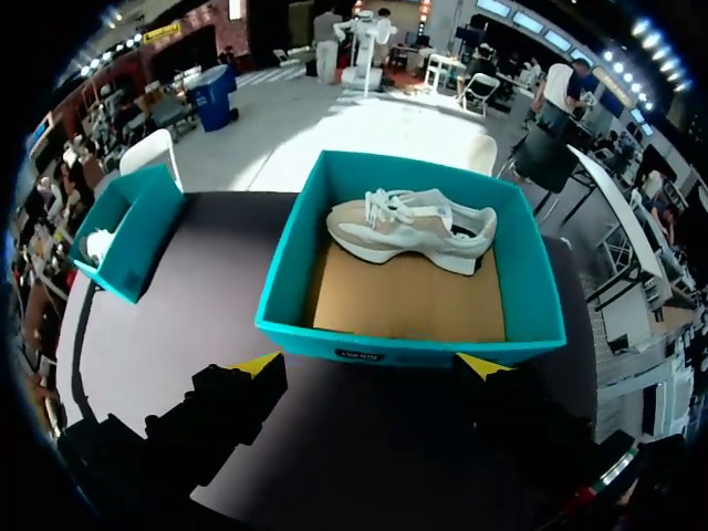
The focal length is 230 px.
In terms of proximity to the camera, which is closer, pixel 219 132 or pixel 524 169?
pixel 524 169

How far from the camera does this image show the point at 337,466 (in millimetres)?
245

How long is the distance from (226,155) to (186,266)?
7.371 feet

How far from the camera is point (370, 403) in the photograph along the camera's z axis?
29.8cm

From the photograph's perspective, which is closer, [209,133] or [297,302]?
[297,302]

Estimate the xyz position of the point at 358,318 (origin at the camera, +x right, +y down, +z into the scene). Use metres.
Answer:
(-0.017, 0.071, 0.358)

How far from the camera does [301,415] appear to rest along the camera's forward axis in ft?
0.92

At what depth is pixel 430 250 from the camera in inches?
14.81

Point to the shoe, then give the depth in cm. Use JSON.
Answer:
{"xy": [415, 227], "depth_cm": 33.1}

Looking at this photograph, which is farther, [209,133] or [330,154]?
[209,133]

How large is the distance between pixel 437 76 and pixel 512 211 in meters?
4.70

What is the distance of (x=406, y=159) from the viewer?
35.2cm

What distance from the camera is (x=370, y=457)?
256mm

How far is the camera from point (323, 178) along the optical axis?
1.237 ft

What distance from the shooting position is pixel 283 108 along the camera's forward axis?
2482mm

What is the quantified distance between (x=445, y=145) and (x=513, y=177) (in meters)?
0.82

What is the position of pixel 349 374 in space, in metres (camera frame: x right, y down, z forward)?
(-0.030, 0.150, 0.318)

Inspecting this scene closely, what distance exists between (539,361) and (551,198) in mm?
2481
